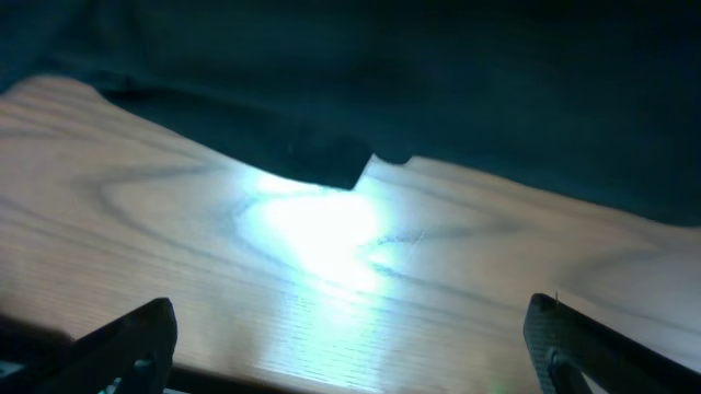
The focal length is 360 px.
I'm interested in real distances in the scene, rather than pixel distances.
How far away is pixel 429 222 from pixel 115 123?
20.9cm

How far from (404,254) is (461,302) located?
0.06 metres

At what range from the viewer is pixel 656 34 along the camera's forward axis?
0.17 metres

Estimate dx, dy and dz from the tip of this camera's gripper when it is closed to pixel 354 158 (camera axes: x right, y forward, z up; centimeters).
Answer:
(0.4, 11.9, 5.7)

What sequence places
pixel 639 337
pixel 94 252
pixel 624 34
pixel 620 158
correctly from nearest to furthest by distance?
pixel 624 34, pixel 620 158, pixel 639 337, pixel 94 252

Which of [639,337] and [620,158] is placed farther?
[639,337]

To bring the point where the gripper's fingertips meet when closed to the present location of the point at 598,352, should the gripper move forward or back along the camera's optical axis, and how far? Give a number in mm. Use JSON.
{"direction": "back", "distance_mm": 26}

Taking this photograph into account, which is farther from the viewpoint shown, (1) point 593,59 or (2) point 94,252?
(2) point 94,252

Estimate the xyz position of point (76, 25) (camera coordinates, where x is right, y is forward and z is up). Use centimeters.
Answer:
(-15.4, 20.0, 9.7)

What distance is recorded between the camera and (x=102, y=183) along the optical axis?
0.24m

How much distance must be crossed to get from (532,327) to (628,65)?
0.16 metres

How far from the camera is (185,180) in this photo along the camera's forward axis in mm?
234

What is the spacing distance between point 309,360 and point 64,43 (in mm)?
273

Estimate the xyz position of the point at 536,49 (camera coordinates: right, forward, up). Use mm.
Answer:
(95, 177, 73)

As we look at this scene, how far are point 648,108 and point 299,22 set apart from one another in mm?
186

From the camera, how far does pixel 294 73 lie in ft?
0.64

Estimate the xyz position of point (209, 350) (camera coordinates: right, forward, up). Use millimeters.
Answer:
(-116, 297, -131)

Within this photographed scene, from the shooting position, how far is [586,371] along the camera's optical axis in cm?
7.2

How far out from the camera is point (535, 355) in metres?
0.09

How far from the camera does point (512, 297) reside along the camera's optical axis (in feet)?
0.79

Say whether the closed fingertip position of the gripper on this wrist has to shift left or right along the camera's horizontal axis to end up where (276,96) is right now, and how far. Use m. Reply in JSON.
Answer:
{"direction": "left", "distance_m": 0.040}

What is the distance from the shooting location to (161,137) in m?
0.22

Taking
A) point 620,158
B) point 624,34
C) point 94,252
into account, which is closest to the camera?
point 624,34

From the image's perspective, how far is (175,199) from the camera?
24.2 centimetres

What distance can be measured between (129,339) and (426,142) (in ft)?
0.55

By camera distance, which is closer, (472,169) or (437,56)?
(437,56)

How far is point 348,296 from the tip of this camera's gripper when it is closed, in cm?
16.6
